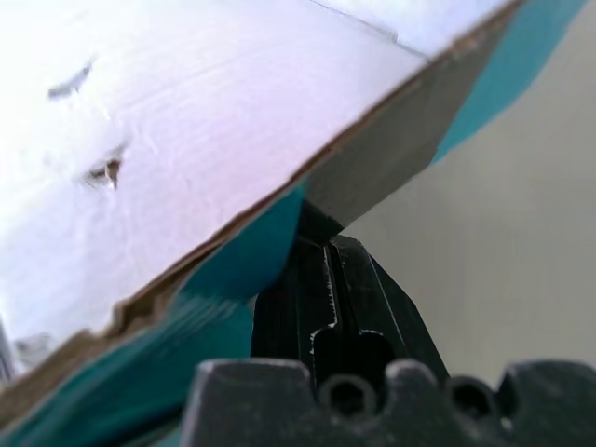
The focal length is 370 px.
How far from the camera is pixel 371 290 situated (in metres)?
0.068

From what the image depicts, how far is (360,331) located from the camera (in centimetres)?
6.0

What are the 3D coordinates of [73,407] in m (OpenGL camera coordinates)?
(-0.033, -0.028, -0.055)

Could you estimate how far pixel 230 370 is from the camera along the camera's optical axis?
4.9 cm

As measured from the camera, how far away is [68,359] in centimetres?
6.1

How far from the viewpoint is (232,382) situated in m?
0.048

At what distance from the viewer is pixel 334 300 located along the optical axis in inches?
2.58

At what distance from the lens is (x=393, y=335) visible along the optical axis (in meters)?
0.061

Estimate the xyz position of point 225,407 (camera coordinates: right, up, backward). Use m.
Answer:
(-0.008, -0.023, -0.046)

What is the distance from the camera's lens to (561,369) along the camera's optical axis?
0.051m

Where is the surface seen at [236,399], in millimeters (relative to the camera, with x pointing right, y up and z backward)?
(-7, -22, -47)

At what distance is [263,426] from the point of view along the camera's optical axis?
44 mm
